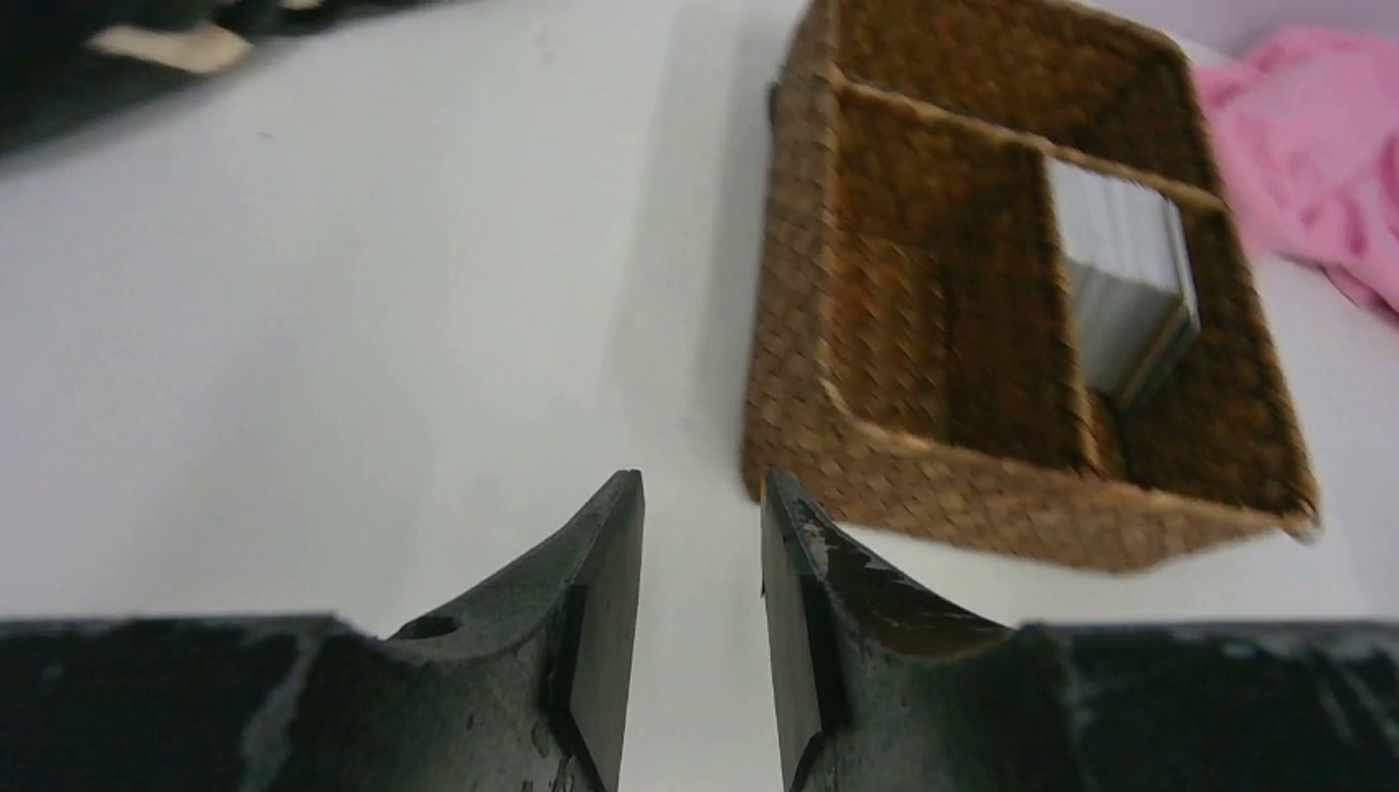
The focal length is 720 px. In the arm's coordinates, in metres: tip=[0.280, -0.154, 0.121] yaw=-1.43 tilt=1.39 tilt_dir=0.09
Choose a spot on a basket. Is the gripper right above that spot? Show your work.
Basket: pixel (924, 411)
Spot straight below the gripper: (612, 605)
Gap right in the image ≈ 0.130 m
Gap up in the image ≈ 0.089 m
Image right, in the arm's axes = (cos(yaw), sin(yaw)) = (cos(-1.43), sin(-1.43)) = (0.140, -0.990)
Image up, in the arm's axes = (-sin(yaw), cos(yaw)) = (0.990, 0.140)
Move = gap right × image right + gap up × image up = 0.130 × (0.140, -0.990) + 0.089 × (0.990, 0.140) = (0.106, -0.116) m
New position = tip + move = (0.280, -0.154) + (0.106, -0.116) = (0.386, -0.270) m
Length of the move = √(0.106² + (-0.116)²) = 0.157 m
Lined up (within 0.02 m)? 0.157 ≥ 0.02, so no
